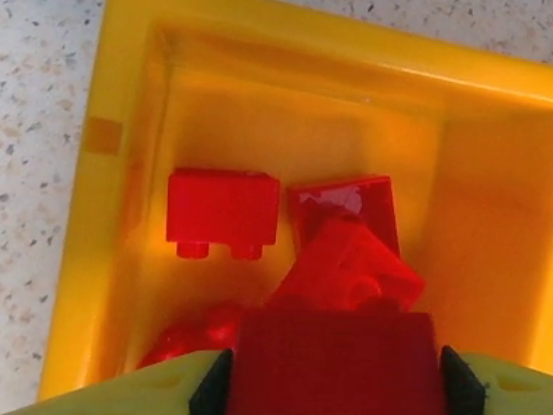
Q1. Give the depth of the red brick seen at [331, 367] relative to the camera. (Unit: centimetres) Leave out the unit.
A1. 8.8

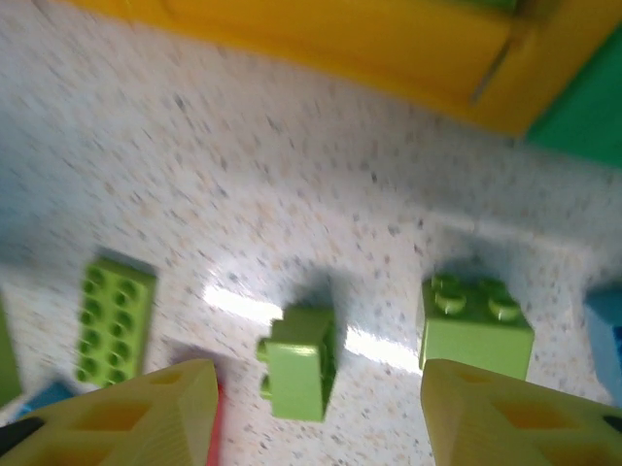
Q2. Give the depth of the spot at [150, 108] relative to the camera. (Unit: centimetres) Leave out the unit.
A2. 15.4

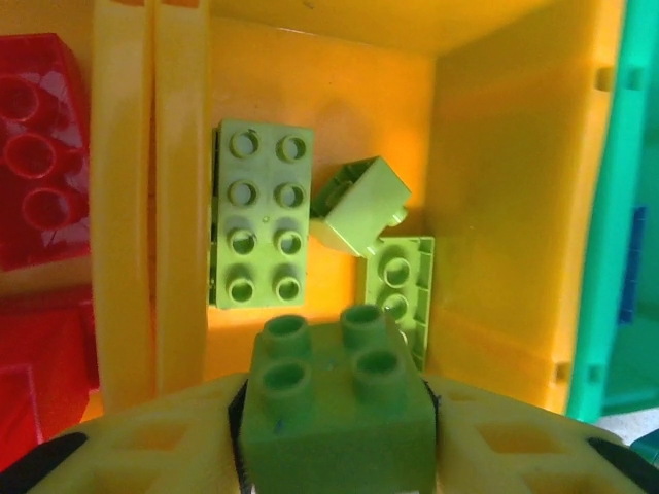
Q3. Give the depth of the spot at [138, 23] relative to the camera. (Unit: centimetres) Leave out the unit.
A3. 7.3

